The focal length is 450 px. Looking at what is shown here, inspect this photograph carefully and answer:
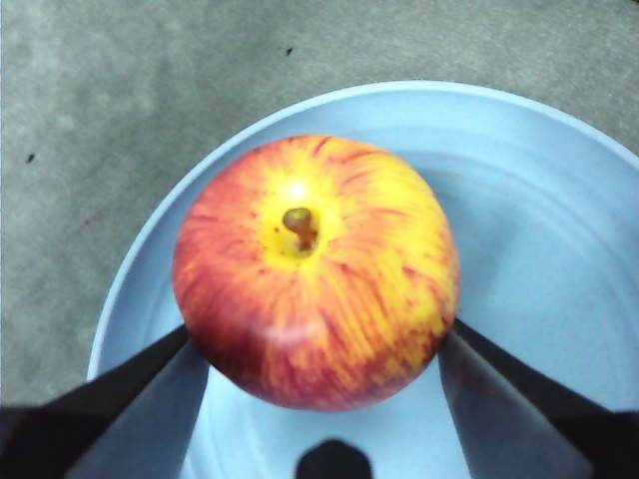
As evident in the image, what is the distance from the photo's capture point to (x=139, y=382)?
88 mm

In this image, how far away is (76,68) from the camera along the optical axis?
0.664 feet

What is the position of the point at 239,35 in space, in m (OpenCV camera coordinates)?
(-0.038, -0.087, 0.194)

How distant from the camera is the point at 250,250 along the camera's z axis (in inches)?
3.91

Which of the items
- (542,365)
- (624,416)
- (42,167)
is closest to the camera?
(624,416)

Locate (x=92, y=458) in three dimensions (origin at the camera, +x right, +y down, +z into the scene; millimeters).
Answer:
(-37, 35, 72)

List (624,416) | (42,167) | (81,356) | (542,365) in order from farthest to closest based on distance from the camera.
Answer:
(42,167)
(81,356)
(542,365)
(624,416)

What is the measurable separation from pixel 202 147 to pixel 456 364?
129mm

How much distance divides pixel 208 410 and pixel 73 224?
0.310 feet

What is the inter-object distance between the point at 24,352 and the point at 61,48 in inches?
5.33

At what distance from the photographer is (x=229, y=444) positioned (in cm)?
15.5

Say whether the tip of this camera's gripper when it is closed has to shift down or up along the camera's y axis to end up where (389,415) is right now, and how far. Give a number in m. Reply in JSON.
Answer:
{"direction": "down", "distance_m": 0.034}

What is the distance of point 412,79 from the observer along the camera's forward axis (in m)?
0.179

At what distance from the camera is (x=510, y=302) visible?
15.4 centimetres

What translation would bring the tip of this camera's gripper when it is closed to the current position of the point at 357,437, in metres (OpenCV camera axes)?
(0.010, 0.041, 0.017)

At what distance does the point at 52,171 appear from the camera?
191 mm

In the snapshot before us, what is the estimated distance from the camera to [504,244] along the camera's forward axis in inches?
6.27

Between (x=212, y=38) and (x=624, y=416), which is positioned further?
(x=212, y=38)

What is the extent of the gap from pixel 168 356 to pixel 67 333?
9.9 centimetres

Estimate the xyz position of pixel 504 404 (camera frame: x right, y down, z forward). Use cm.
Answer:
(3.6, 3.4, 9.2)

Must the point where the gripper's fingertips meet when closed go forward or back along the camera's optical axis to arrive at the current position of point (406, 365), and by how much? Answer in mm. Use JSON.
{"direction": "back", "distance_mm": 36}

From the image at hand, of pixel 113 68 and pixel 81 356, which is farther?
pixel 113 68

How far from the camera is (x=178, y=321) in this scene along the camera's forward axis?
0.162 meters

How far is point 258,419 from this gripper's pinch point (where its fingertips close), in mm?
48

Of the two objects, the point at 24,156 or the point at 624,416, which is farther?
the point at 24,156

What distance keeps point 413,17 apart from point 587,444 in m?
0.168

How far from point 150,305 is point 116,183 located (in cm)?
6.0
